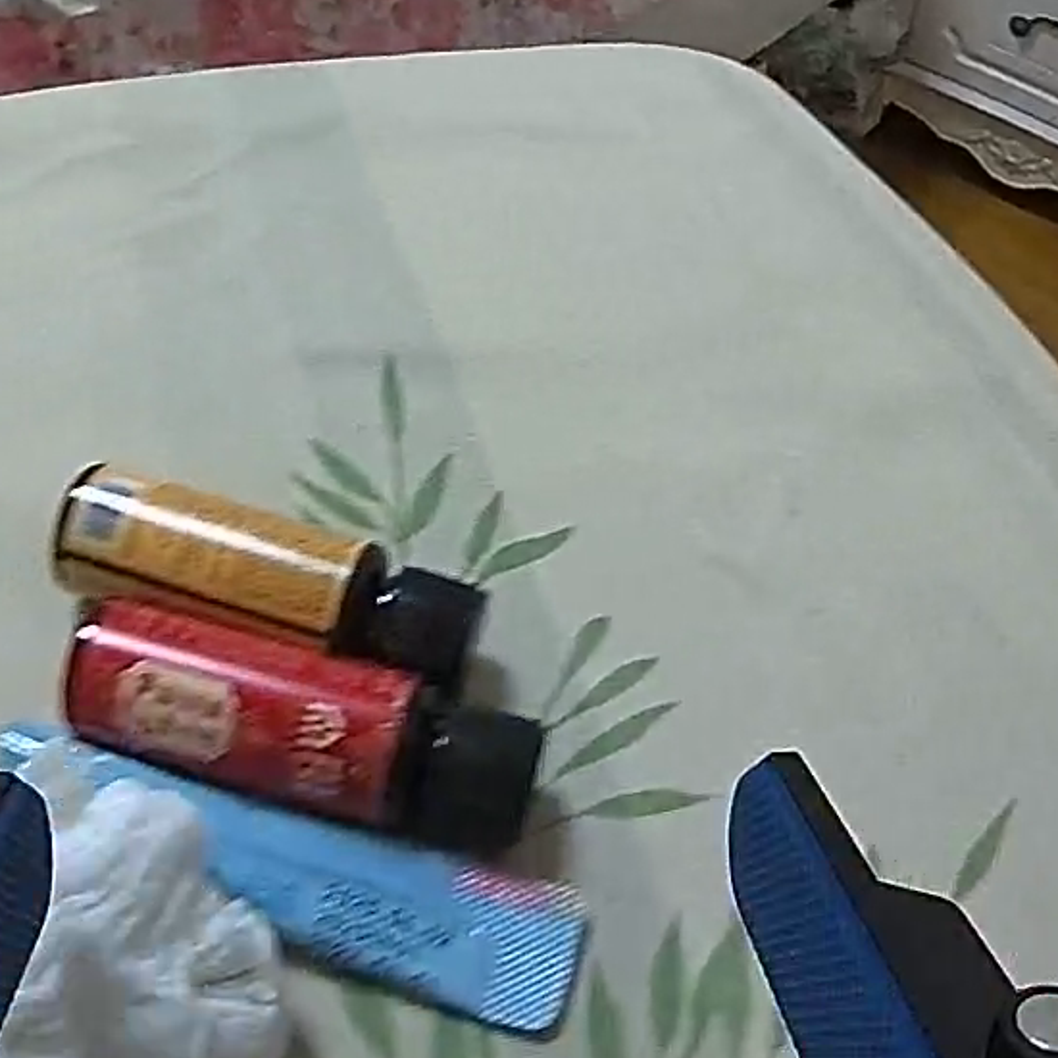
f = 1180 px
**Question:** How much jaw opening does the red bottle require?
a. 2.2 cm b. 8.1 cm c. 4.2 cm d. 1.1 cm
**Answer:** a. 2.2 cm

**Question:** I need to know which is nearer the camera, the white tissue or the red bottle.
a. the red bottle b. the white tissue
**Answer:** b. the white tissue

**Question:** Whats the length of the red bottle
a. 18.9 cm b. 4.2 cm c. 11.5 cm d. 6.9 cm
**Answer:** d. 6.9 cm

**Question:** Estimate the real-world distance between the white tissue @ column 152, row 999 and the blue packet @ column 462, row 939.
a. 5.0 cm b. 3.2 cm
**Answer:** a. 5.0 cm

